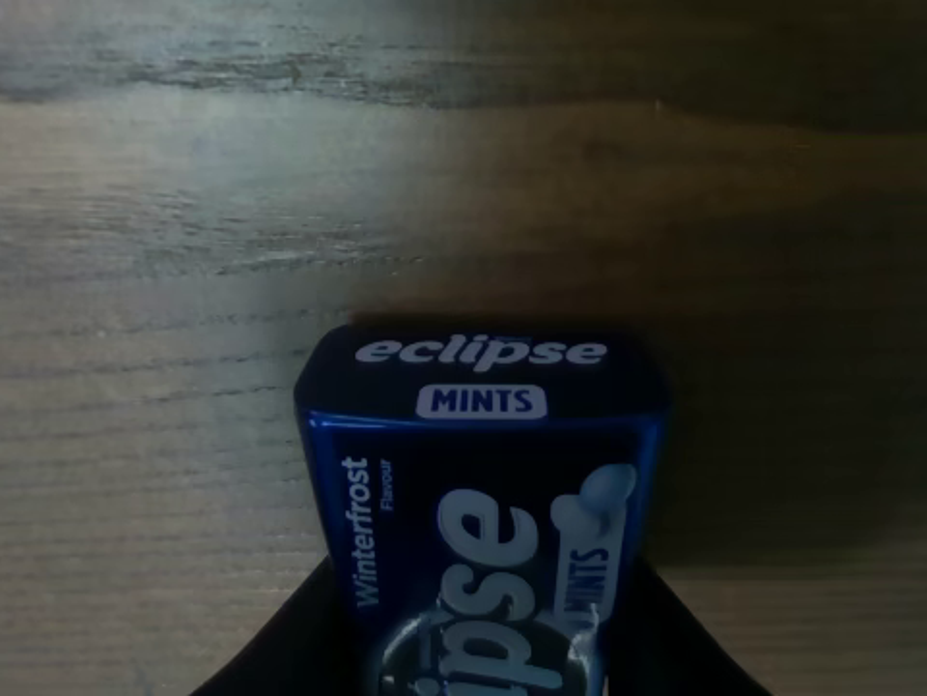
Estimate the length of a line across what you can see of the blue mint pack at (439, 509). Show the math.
Physical size ≈ 3.5 cm
Edge pixels: (319, 509), (646, 509)
Size in pixels = 646 - 319 = 327 px
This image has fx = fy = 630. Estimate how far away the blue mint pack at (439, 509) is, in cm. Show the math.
Distance = focal length * physical size / size in pixels = 630 * 3.5 / 327 = 6.7 cm
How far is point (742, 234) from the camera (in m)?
0.08
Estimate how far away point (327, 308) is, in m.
0.08
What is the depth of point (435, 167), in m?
0.07
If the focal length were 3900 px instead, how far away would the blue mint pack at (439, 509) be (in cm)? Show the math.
Distance = focal length * physical size / size in pixels = 3900 * 3.5 / 327 = 41.7 cm
